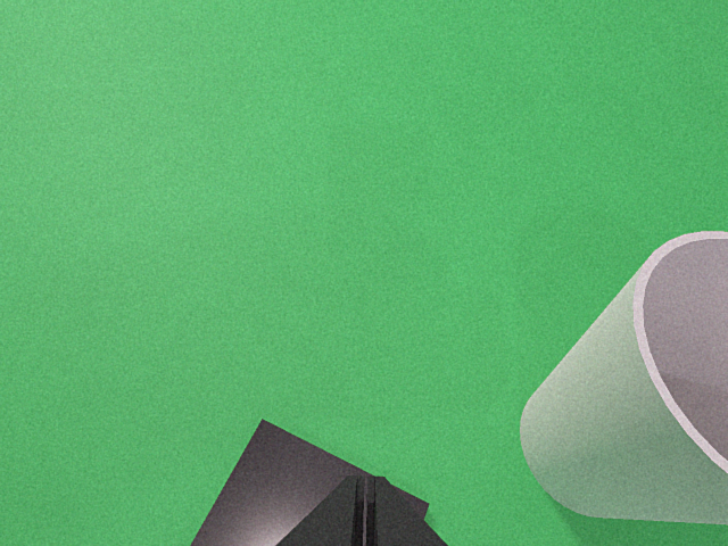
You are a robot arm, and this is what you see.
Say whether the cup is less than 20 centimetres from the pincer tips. yes
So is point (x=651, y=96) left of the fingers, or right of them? right
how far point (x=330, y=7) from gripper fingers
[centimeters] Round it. 36
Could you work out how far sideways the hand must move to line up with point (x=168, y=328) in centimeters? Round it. left 9
